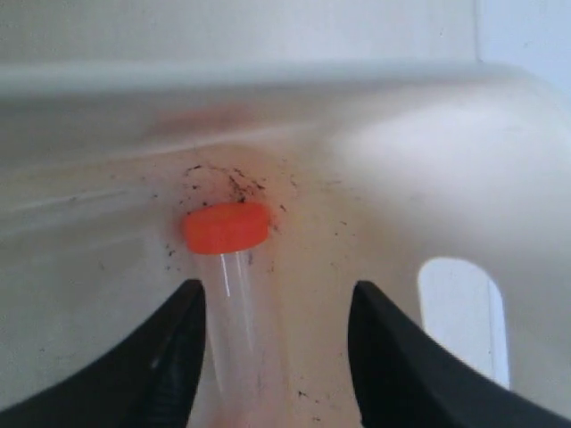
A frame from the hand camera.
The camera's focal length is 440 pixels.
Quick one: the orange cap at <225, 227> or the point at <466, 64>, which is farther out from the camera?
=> The point at <466, 64> is farther.
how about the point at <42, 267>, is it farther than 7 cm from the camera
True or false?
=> true
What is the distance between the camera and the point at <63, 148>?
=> The camera is 15.5 cm from the point at <63, 148>.
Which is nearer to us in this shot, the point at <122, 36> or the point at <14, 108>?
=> The point at <14, 108> sits closer.
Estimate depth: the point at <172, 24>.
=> The point at <172, 24> sits about 18.0 cm away.
